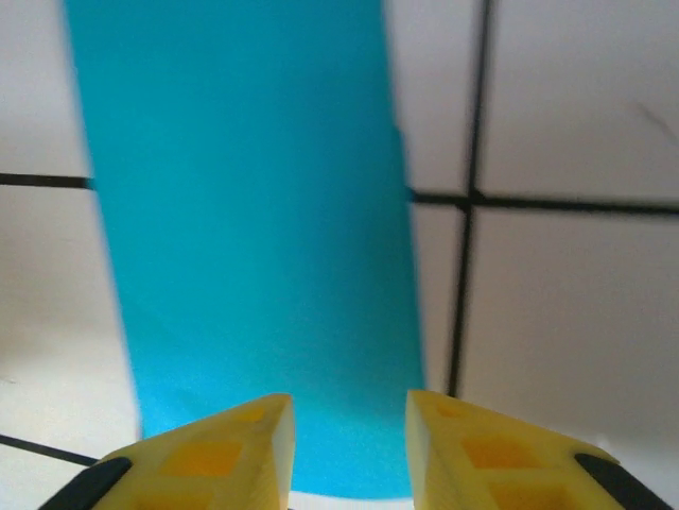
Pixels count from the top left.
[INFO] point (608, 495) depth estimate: 5.3 centimetres
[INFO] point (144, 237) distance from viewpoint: 13.4 centimetres
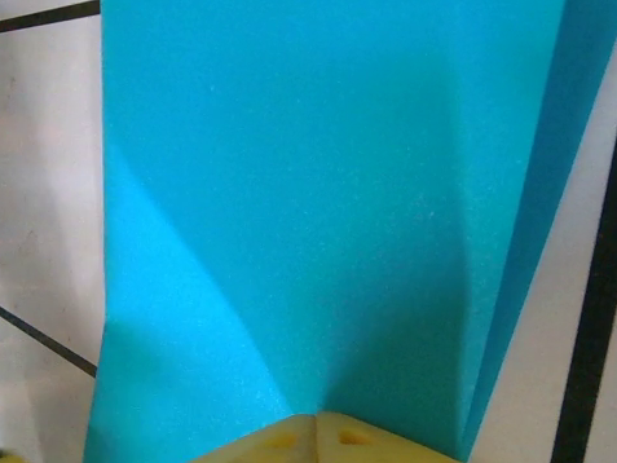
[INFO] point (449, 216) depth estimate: 7.7 centimetres
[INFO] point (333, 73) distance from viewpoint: 8.8 centimetres
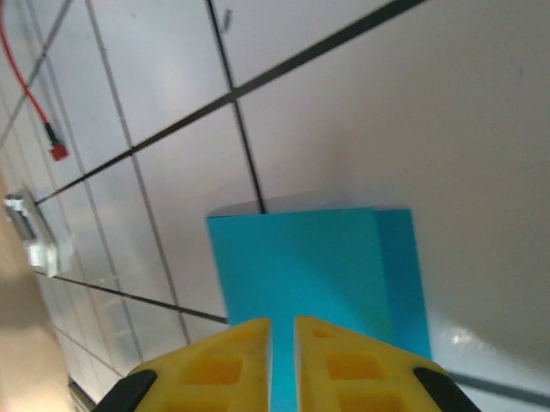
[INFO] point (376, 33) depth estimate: 8.6 centimetres
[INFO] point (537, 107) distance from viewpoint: 6.8 centimetres
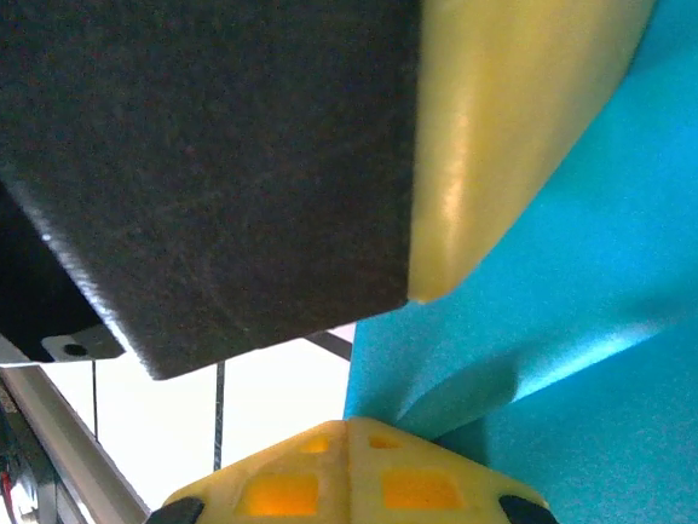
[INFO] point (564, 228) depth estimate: 6.6 centimetres
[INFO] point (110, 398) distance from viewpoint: 19.6 centimetres
